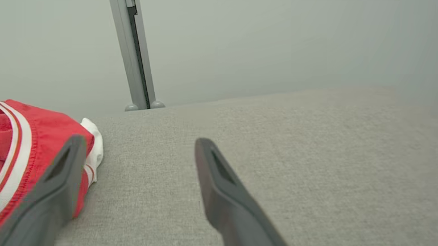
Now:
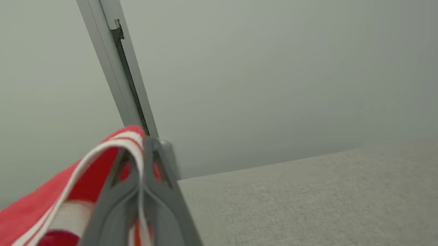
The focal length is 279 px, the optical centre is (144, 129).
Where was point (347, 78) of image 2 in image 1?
[304, 60]
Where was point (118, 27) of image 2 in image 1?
[133, 5]
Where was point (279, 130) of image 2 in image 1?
[251, 100]
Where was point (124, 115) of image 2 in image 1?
[130, 78]
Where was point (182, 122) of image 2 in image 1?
[176, 87]
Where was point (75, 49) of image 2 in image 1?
[99, 19]
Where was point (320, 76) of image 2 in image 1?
[283, 56]
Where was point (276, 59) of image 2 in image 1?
[250, 40]
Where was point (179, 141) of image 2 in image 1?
[172, 104]
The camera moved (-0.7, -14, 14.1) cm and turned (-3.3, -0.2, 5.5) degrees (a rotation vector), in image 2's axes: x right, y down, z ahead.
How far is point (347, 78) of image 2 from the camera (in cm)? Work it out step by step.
In image 1: (304, 60)
Lens distortion: small
Corrected for the turn = (304, 60) rotated by (3.3, 0.2, -5.5) degrees = (300, 27)
Shift in y = 27 - 78 = -51 px
Pixels from centre = 27 - 129 = -102 px
Depth = (focal length × move down - pixels from centre × move ahead) / shift = (279 × (-14) - (-102) × 14.1) / (-51) = (-3906 - (-1438.2)) / (-51) = -2467.8 / (-51) = 48.4 cm
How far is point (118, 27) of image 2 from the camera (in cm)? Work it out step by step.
In image 1: (133, 5)
Lens distortion: small
Corrected for the turn = (133, 5) rotated by (3.3, 0.2, -5.5) degrees = (121, -13)
Shift in y = -13 - 27 = -40 px
Pixels from centre = -13 - 129 = -142 px
Depth = (focal length × move down - pixels from centre × move ahead) / shift = (279 × (-14) - (-142) × 14.1) / (-40) = (-3906 - (-2002.2)) / (-40) = -1903.8 / (-40) = 47.6 cm
